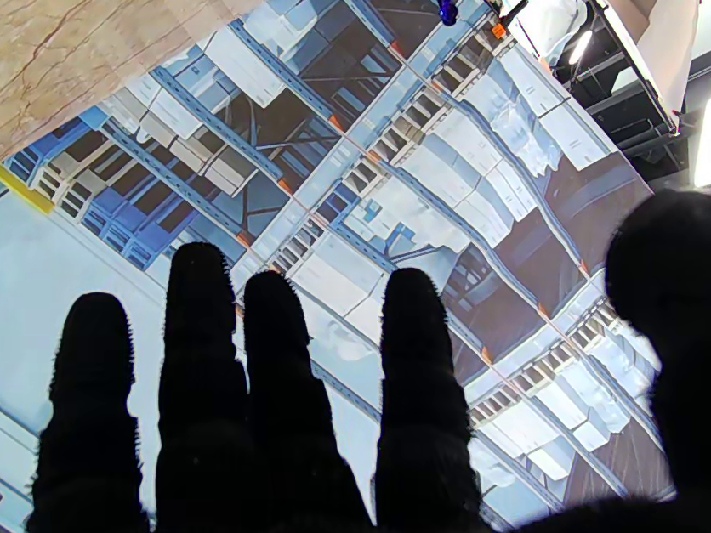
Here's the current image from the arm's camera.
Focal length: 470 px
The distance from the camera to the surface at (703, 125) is three thousand nine hundred ninety-one millimetres.
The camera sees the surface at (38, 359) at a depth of three hundred eighty-nine millimetres.
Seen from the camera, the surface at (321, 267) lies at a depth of five hundred seventy-five millimetres.
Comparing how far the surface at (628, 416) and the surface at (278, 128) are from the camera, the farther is the surface at (628, 416).
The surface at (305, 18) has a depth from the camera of seven hundred millimetres.
